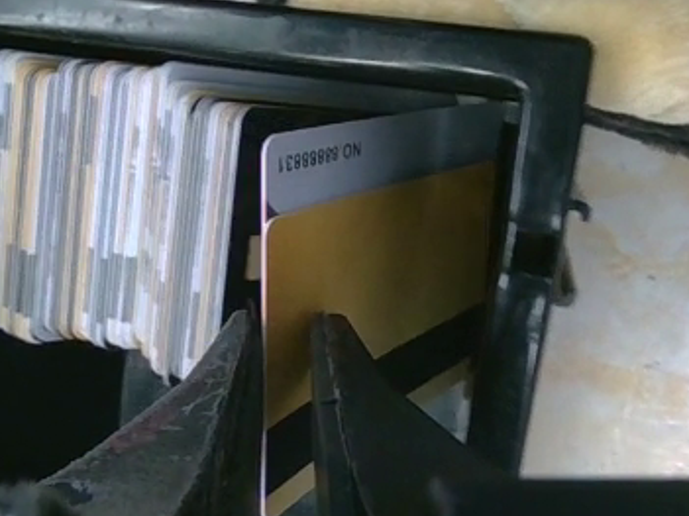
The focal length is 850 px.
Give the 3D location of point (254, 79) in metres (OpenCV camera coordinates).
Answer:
(-0.016, -0.032, 0.151)

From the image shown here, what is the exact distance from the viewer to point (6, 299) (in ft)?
0.54

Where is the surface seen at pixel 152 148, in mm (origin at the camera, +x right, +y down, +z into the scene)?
(-35, -20, 152)

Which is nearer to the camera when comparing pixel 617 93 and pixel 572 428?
pixel 617 93

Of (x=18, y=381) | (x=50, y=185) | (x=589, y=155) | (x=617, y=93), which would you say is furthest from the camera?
(x=589, y=155)

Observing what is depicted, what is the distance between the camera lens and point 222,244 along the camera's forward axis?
5.96 inches

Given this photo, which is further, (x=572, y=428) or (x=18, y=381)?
(x=572, y=428)

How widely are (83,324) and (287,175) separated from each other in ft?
0.20

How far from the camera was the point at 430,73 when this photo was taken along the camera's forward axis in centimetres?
13.8

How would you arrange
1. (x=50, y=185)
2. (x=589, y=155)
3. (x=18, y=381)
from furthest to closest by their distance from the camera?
(x=589, y=155)
(x=18, y=381)
(x=50, y=185)

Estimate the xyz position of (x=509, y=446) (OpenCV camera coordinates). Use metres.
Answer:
(0.028, 0.032, 0.149)

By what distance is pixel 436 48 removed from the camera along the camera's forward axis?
13.6 cm

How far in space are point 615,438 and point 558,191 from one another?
4.20 inches

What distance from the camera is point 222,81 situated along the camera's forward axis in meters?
0.15

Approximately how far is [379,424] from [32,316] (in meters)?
0.10

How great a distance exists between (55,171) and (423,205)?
6.9 centimetres

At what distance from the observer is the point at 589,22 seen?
0.424 ft

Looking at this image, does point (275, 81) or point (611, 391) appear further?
point (611, 391)

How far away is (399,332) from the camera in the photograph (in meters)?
0.15

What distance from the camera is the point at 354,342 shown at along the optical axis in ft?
0.41

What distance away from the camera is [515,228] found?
0.14 m
